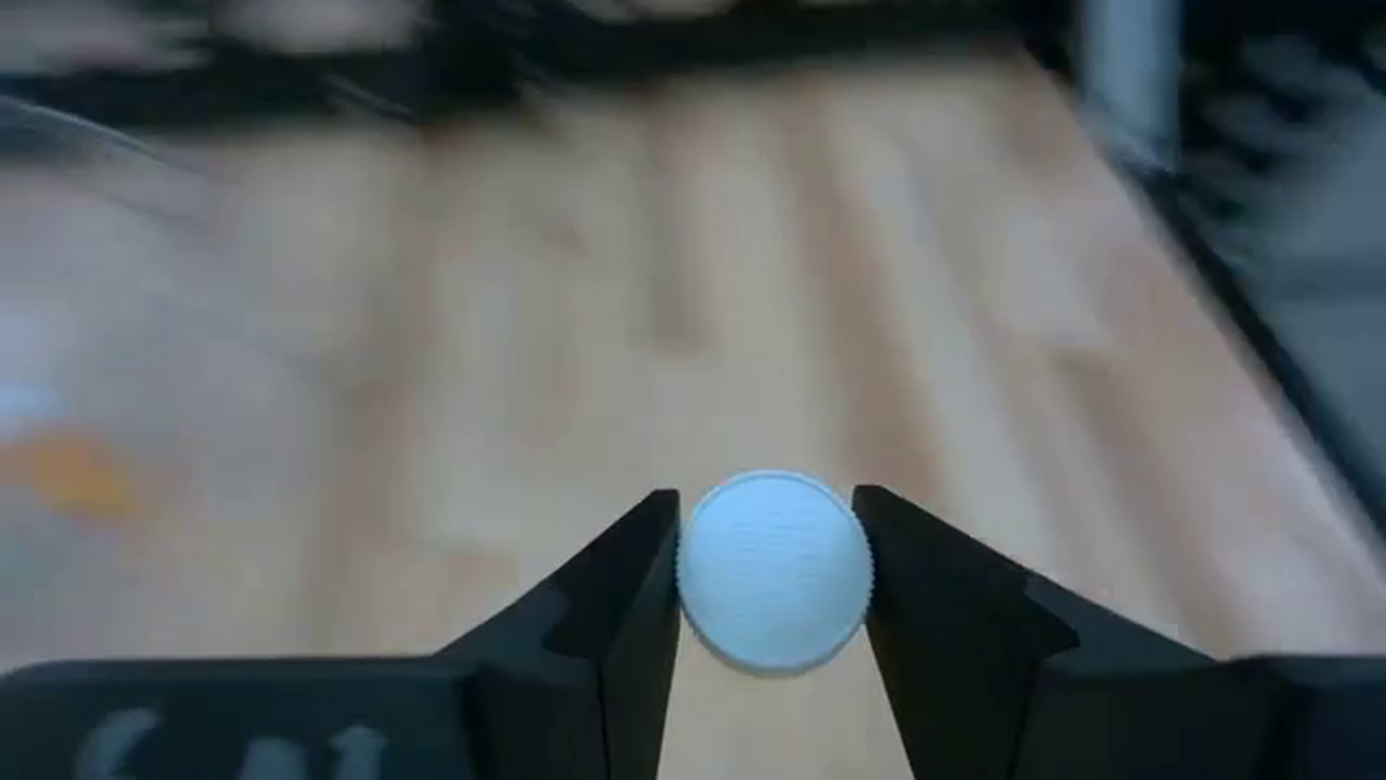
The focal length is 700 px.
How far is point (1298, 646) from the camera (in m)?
0.225
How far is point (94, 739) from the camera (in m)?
0.037
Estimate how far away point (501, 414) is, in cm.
29.3
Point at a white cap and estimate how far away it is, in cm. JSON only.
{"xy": [772, 542], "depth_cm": 9.3}
